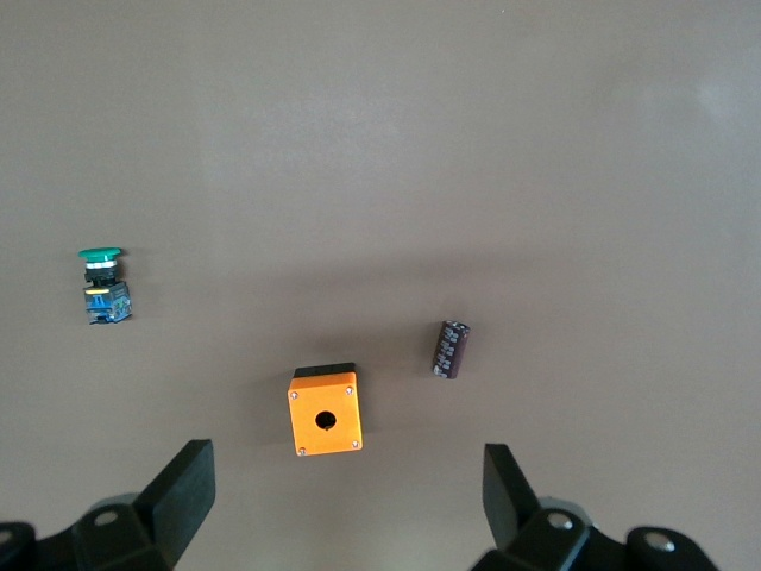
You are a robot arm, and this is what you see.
If the camera rolled a full turn around its lens axis, which side of the image would the green cap at (99, 255) be on, left or right?

Left

Imagine arms parked at each side of the frame. Which arm, left or right, would need to stretch more to reach the green cap at (99, 255)?

Right

